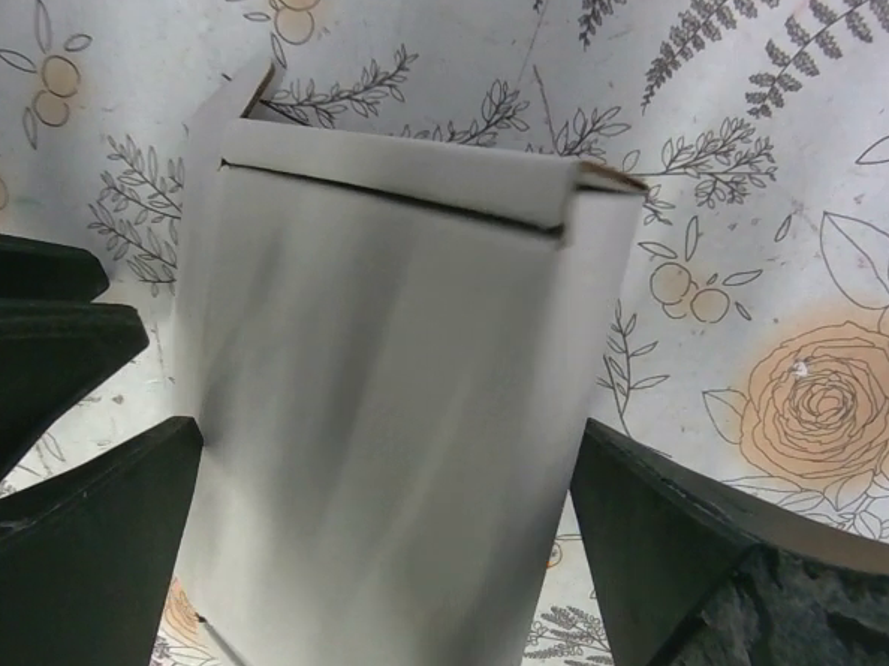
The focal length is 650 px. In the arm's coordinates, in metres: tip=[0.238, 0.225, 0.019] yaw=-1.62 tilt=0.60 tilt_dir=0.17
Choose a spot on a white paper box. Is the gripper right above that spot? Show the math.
White paper box: at (398, 300)
Spot straight below the gripper: (381, 432)
Error right in the image ≈ 0.008 m
Error up in the image ≈ 0.038 m
Image right, in the arm's axes = (cos(yaw), sin(yaw)) = (cos(-1.62), sin(-1.62)) = (-0.049, -0.999)
Image up, in the arm's axes = (-sin(yaw), cos(yaw)) = (0.999, -0.049)
Move = error right × image right + error up × image up = 0.008 × (-0.049, -0.999) + 0.038 × (0.999, -0.049) = (0.038, -0.010) m
Target = tip + move = (0.238, 0.225) + (0.038, -0.010) = (0.276, 0.215) m
Distance to move = √(0.038² + (-0.010)²) = 0.039 m
Lined up (within 0.02 m)? 0.039 ≥ 0.02, so no
